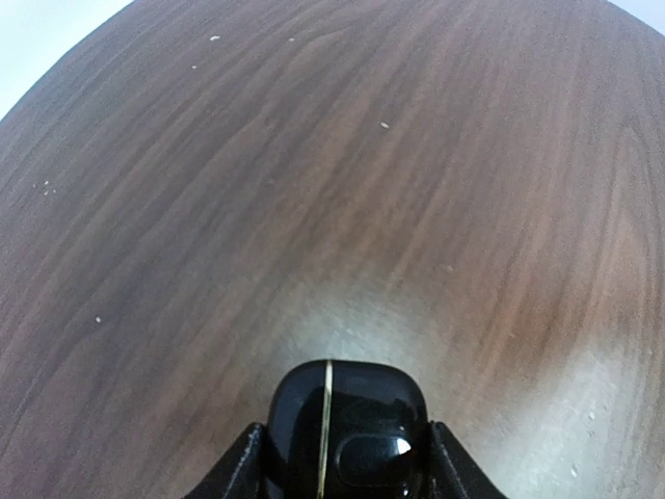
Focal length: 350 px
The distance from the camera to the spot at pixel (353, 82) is 160 millimeters.
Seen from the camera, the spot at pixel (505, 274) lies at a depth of 120 millimeters.
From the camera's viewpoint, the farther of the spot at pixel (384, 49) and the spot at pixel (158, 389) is the spot at pixel (384, 49).
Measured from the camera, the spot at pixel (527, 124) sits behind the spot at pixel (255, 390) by 42 millimeters.
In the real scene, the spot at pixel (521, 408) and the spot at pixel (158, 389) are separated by 127 millimeters, point to point.
